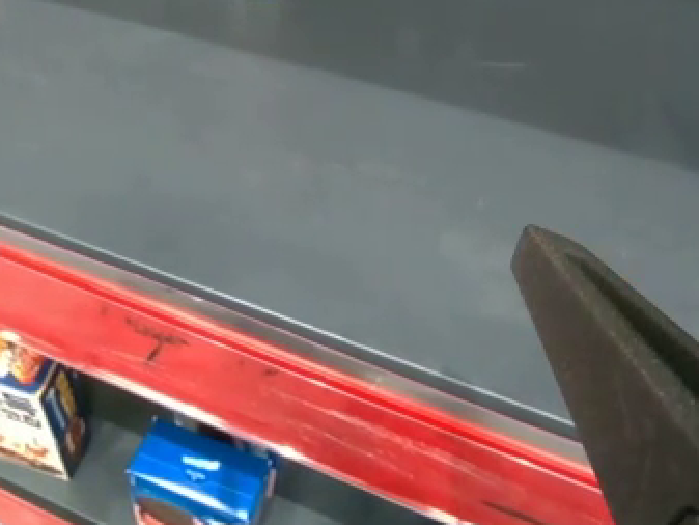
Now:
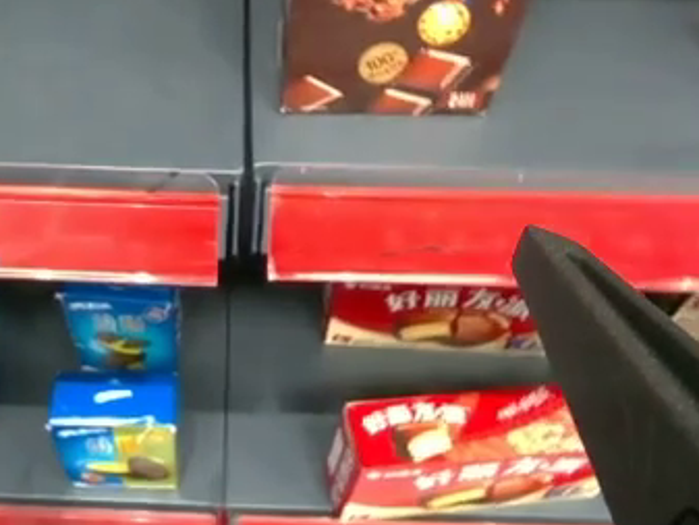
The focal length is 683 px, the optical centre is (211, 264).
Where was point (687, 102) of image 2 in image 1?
out of view
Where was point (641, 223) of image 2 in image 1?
out of view
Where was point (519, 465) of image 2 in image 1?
out of view
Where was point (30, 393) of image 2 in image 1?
[322, 499]
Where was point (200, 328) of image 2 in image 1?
hidden
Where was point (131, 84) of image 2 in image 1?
out of view
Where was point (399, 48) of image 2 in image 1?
out of view
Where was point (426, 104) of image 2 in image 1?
out of view
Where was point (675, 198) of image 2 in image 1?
out of view
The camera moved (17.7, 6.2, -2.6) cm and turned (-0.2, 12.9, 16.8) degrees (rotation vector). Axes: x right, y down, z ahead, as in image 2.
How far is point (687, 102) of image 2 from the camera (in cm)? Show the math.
Same point in image 1: out of view, so can't triangulate
Depth by eye ≈ 27.7 cm
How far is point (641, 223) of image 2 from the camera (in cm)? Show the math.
Same point in image 1: out of view, so can't triangulate
Depth by eye ≈ 25.3 cm
